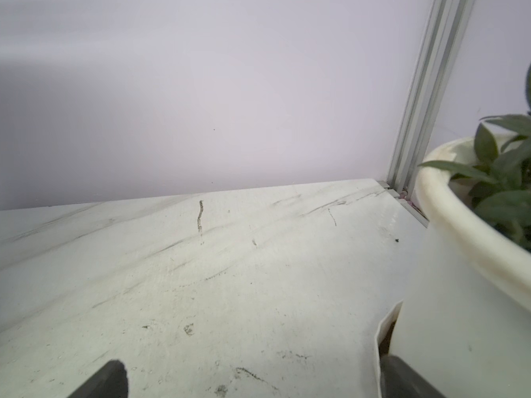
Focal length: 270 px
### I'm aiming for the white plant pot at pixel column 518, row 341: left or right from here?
right

